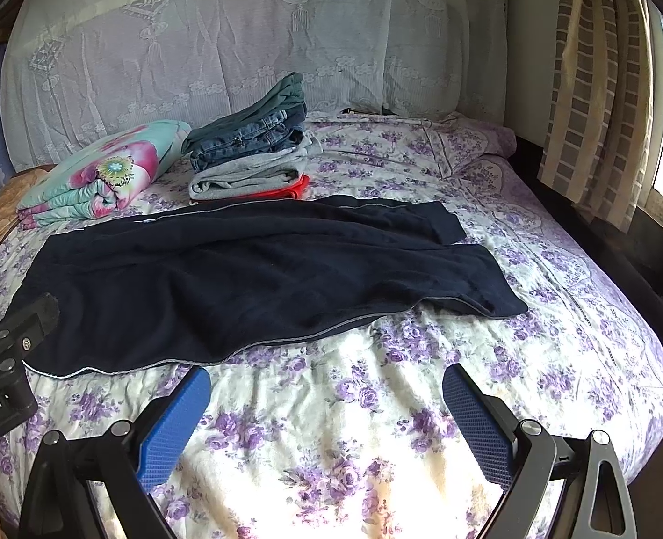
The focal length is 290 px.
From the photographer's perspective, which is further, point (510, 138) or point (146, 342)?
point (510, 138)

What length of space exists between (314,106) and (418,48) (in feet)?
1.183

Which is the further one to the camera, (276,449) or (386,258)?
(386,258)

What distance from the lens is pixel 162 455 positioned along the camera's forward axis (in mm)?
61

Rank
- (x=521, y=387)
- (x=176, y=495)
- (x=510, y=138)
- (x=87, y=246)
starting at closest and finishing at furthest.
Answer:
(x=176, y=495), (x=521, y=387), (x=87, y=246), (x=510, y=138)

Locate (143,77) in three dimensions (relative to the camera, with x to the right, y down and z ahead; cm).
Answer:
(-57.4, -60.8, 60.0)

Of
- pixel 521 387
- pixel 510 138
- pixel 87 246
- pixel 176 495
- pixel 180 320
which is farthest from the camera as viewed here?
pixel 510 138

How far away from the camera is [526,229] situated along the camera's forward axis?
0.522 meters

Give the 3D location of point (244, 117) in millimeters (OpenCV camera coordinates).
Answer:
(-154, -277, 452)

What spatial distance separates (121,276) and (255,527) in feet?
1.138

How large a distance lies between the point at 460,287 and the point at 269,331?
0.234m

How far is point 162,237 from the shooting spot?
13.80 inches

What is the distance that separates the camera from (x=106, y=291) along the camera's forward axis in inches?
11.52

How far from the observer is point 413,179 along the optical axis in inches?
26.52

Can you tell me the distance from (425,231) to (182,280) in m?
0.358

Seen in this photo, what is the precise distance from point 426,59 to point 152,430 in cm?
94.8

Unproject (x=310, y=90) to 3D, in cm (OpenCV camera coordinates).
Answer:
(-5.8, -50.8, 69.9)

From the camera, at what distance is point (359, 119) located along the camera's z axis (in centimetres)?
72.1

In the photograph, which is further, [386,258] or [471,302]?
[386,258]

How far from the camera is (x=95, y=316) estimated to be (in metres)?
0.262

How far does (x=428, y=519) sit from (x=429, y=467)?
0.042 m

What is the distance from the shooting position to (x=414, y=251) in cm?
38.9

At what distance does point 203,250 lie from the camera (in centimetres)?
36.7
